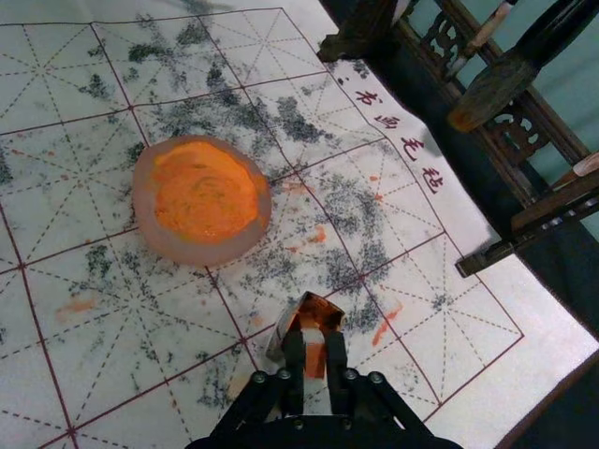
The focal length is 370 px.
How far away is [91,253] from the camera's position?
23.1 centimetres

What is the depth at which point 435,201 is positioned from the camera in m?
0.33

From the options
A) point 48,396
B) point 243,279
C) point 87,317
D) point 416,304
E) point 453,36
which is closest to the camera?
point 48,396

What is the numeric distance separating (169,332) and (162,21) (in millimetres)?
286

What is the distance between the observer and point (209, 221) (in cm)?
24.8

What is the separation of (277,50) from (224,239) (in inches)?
8.84

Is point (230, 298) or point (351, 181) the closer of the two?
point (230, 298)

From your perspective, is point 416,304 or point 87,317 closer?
point 87,317

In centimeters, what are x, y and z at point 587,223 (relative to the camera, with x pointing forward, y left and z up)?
(36.9, -29.3, 0.1)

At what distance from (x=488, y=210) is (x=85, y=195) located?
1.102 ft

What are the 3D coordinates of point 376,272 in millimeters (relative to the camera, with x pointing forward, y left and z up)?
(280, -60, -37)

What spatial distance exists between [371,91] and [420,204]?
136 millimetres

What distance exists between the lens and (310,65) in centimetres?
37.1

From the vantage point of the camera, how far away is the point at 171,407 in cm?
20.4

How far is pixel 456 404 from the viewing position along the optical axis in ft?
0.81

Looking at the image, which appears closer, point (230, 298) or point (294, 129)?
point (230, 298)

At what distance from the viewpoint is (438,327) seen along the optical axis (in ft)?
0.89

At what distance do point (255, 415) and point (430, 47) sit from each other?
331mm

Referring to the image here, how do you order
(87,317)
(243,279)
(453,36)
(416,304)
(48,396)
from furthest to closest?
(453,36)
(416,304)
(243,279)
(87,317)
(48,396)

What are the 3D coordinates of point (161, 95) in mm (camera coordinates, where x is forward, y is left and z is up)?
(302, 112, 106)

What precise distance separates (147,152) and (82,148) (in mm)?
47

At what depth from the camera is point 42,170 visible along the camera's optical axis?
24.6 cm

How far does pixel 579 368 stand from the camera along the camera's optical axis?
0.925 ft
